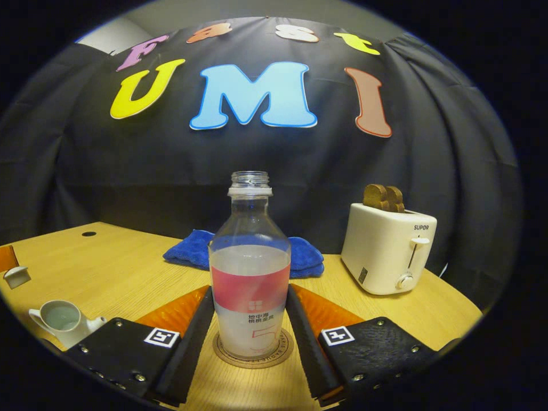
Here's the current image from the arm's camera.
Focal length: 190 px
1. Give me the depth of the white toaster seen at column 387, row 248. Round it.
Approximately 23 centimetres
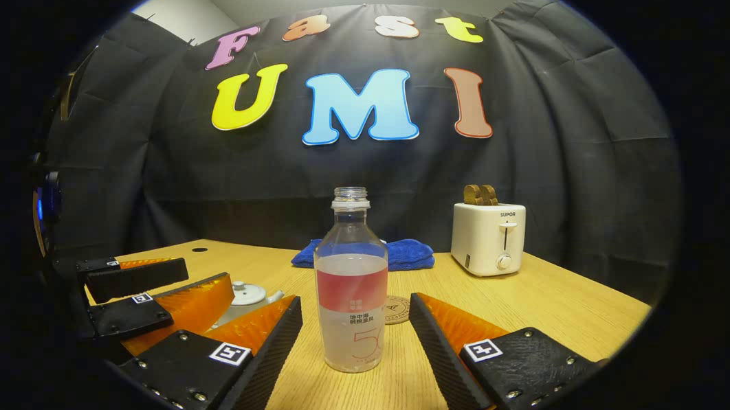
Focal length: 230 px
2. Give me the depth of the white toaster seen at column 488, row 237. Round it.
Approximately 36 centimetres
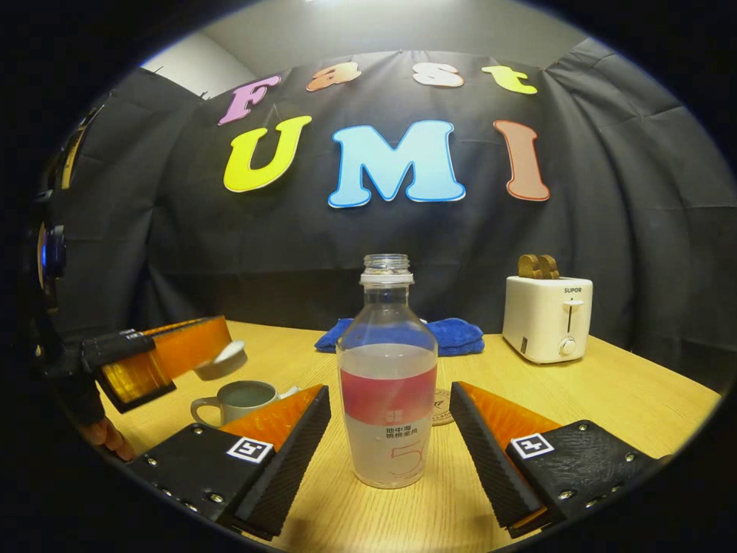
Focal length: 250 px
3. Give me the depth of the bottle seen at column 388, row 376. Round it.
Approximately 11 centimetres
